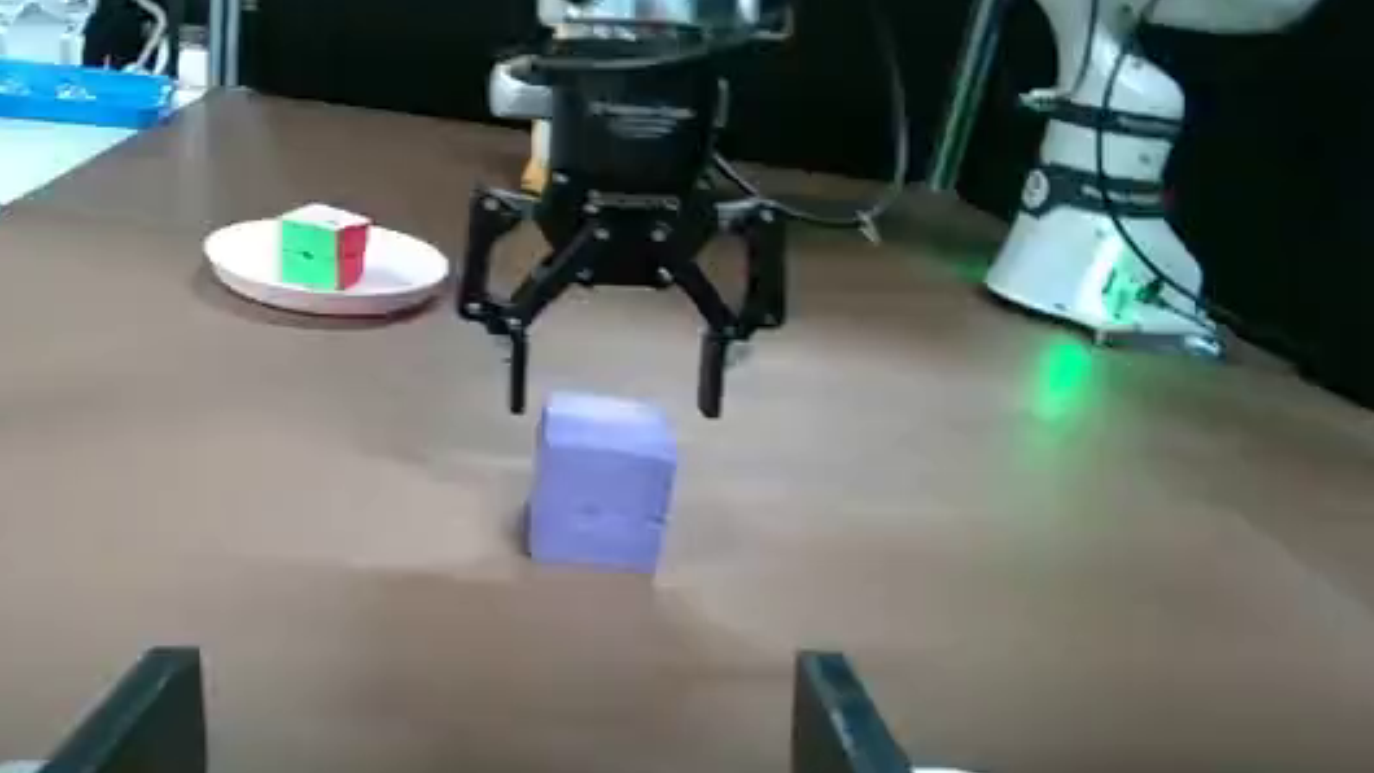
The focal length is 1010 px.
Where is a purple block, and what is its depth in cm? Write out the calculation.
Position in the image: (607, 455)
Edges: (593, 565), (613, 400)
Apparent size = √((613 − 593)² + (565 − 400)²) = 166 px
Real size ≈ 7.7 cm
Depth = focal length × real size / apparent size = 1010 × 7.7 / 166 = 46.8 cm
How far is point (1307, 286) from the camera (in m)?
0.940
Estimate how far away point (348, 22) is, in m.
1.506
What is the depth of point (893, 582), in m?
0.495
